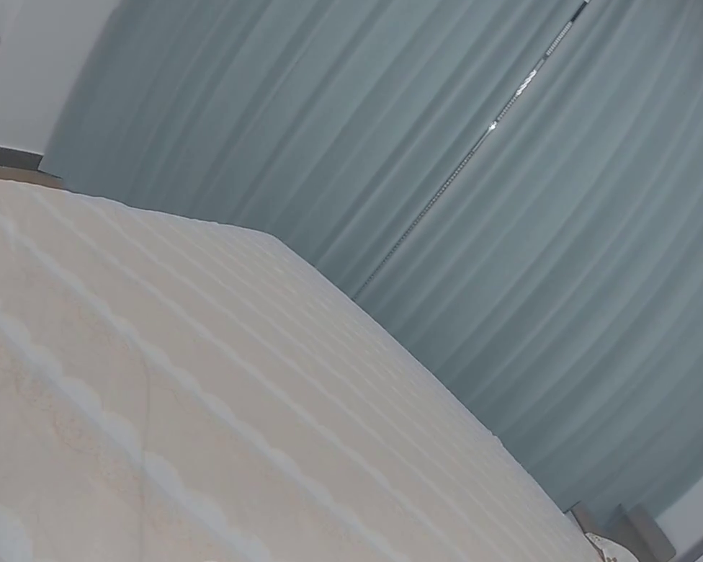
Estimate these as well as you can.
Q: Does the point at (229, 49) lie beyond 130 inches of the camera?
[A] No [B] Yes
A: [A] No
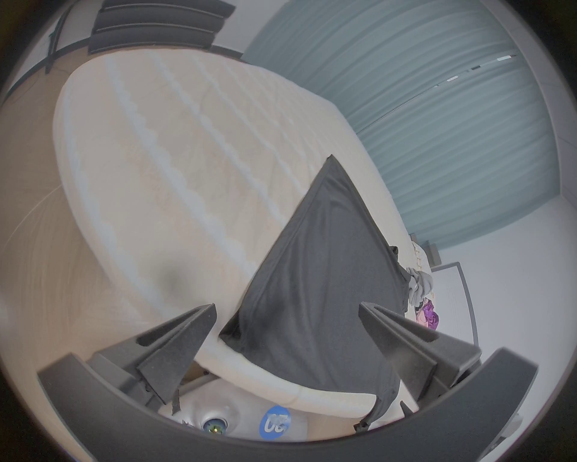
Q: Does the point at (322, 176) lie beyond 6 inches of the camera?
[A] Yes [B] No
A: [A] Yes
